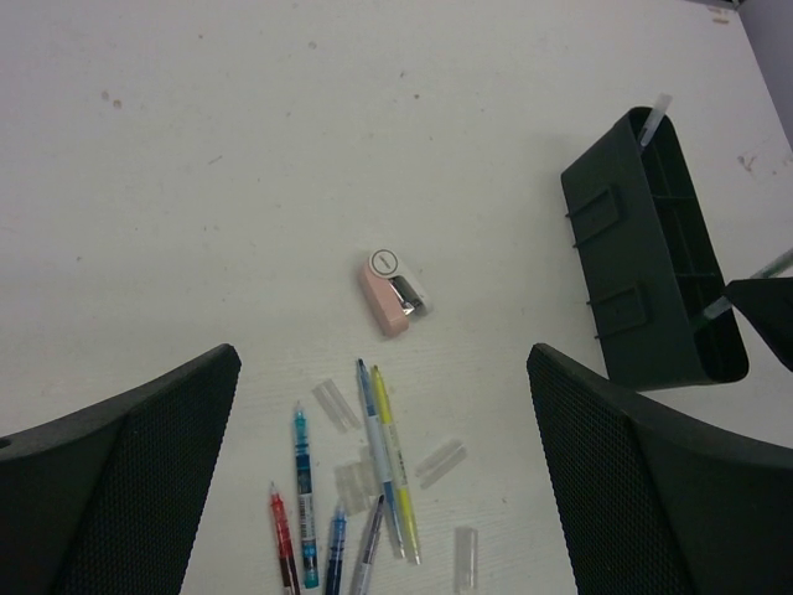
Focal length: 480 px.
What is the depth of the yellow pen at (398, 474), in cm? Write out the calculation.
Actual size ≈ 14.6 cm
Edge pixels: (376, 365), (417, 563)
Size in the image = √((417 - 376)² + (563 - 365)²) = 202 px
Depth = focal length · actual size / size in the image = 480 · 14.6 / 202 = 34.7 cm
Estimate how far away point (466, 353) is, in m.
0.41
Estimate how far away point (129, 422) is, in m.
0.09
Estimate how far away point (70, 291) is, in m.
0.33
